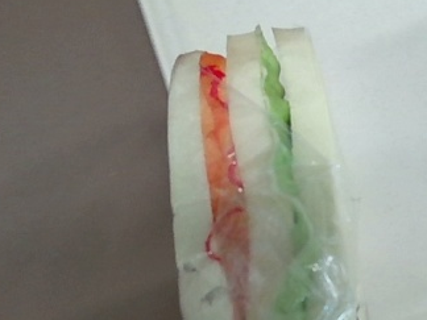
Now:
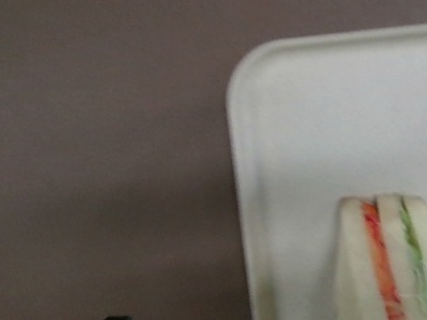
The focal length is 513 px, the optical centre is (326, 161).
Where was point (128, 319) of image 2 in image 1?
on the gripper
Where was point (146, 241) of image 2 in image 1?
[83, 163]
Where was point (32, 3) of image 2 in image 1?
out of view
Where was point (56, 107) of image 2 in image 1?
out of view
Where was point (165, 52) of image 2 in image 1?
out of view
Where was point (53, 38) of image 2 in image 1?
out of view
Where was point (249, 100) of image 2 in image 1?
out of view
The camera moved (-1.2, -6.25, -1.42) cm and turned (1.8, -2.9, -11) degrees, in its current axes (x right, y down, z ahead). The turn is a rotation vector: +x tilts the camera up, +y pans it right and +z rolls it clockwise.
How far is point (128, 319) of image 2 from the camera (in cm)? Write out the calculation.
Same point in image 1: it moves with the camera, so can't triangulate
Depth by eye ≈ 14.6 cm
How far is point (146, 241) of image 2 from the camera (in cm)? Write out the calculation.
Same point in image 1: (83, 163)
Lens distortion: small
Without the rotation = (83, 163) rotated by (-1.8, 2.9, 11) degrees = (117, 136)
Disparity in y = 136 - 241 = -105 px
Pixels from centre = 136 - 161 = -25 px
Depth = (focal length × move down - pixels from centre × move ahead) / disparity = (513 × (-6.25) - (-25) × (-1.42)) / (-105) = (-3206.25 - 35.5) / (-105) = -3241.75 / (-105) = 30.9 cm
